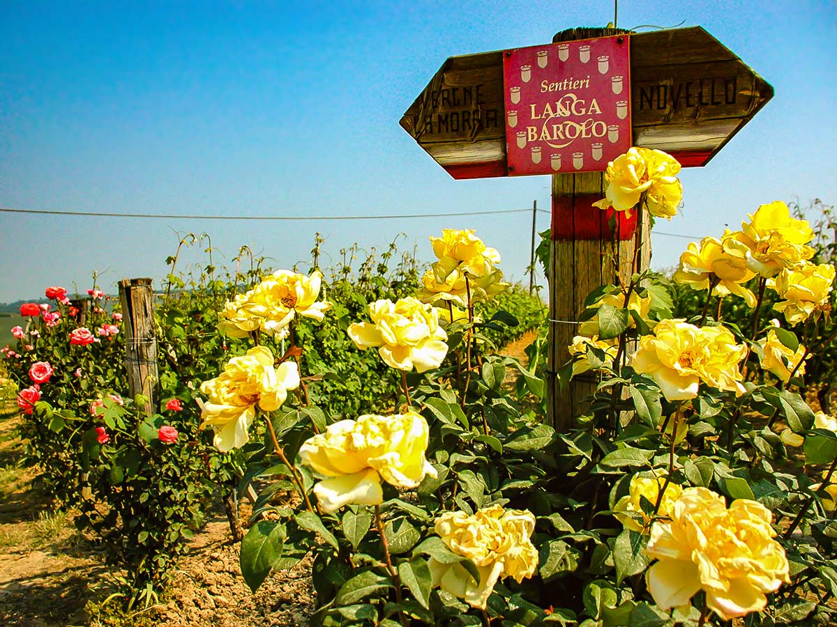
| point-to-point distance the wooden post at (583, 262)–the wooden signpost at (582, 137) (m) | 0.2 |
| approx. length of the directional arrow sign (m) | 0.6 |
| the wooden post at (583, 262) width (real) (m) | 0.2 |
